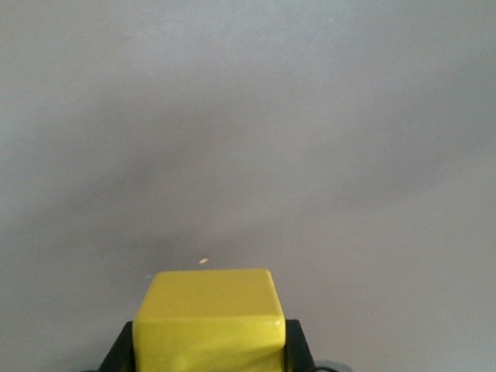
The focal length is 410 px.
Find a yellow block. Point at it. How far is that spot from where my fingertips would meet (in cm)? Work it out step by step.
Where the fingertips would meet: pixel (213, 339), depth ≈ 16.4 cm
Yellow block: pixel (208, 325), depth ≈ 13.0 cm
Forward = object depth − fingertip depth = 13.0 − 16.4 = -3.4 cm
Right of the fingertips ≈ 0.1 cm
Down from the fingertips ≈ -1.7 cm
Total distance = √(forward² + right² + down²) = √((-3.4)² + 0.1² + (-1.7)²) = 3.8 cm
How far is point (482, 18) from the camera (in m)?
0.269
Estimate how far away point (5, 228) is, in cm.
29.9
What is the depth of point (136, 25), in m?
0.260
